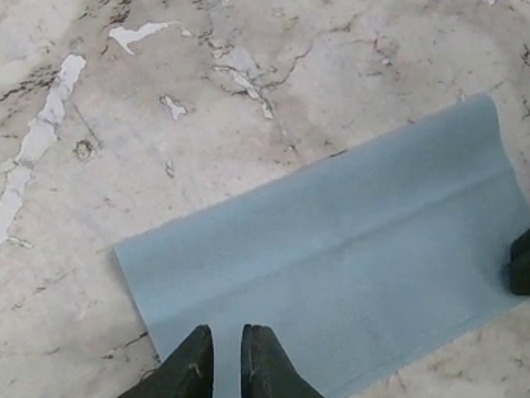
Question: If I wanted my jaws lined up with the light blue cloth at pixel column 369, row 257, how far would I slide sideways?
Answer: From here, 43 millimeters right.

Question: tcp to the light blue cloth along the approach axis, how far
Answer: 41 millimeters from the fingertips.

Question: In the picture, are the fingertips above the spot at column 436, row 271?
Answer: No.

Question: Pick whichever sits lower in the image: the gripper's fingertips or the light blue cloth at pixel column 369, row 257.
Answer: In the image, the gripper's fingertips appear lower than the light blue cloth at pixel column 369, row 257.

